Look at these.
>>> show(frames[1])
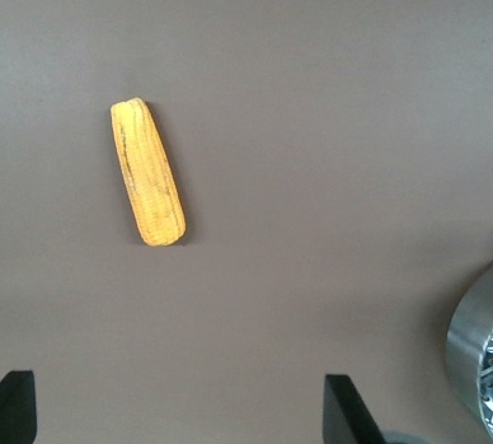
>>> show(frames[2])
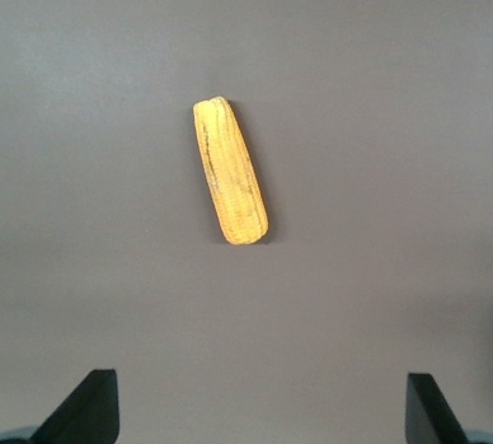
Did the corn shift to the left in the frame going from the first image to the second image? No.
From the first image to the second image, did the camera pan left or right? Left.
